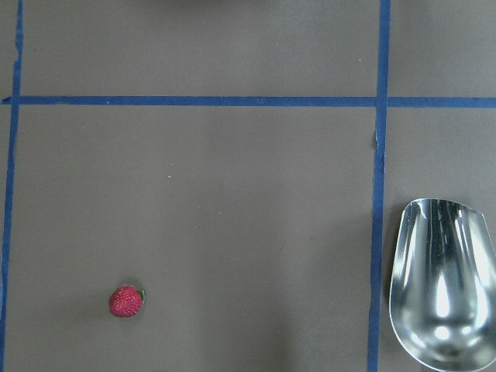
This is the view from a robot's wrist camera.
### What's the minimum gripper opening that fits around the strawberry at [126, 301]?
0.035 m or so.

